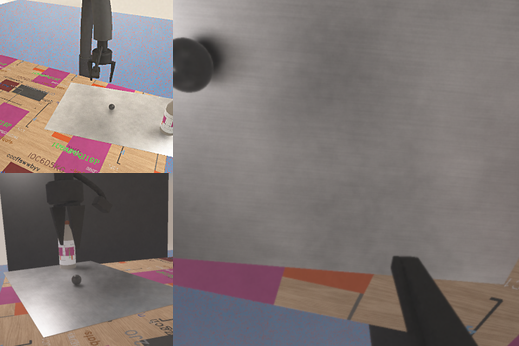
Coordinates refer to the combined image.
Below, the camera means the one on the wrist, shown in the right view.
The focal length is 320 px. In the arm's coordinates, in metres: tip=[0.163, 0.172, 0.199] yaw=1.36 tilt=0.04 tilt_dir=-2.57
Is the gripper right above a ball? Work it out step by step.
Ball: at (185, 65)
Going straight down, the gripper lands at: (302, 136)
Offset right in the picture ≈ -0.059 m
Offset up in the picture ≈ 0.049 m
Picture right, in the arm's axes = (cos(yaw), sin(yaw)) = (cos(1.36), sin(1.36)) = (0.209, 0.978)
Picture up, in the arm's axes = (-sin(yaw), cos(yaw)) = (-0.978, 0.209)
Move = offset right × picture right + offset up × picture up = -0.059 × (0.209, 0.978) + 0.049 × (-0.978, 0.209) = (-0.060, -0.047) m
New position = tip + move = (0.163, 0.172) + (-0.060, -0.047) = (0.103, 0.125) m
Distance to move = √((-0.060)² + (-0.047)²) = 0.076 m
Lined up (within 0.02 m)? 0.076 ≥ 0.02, so no
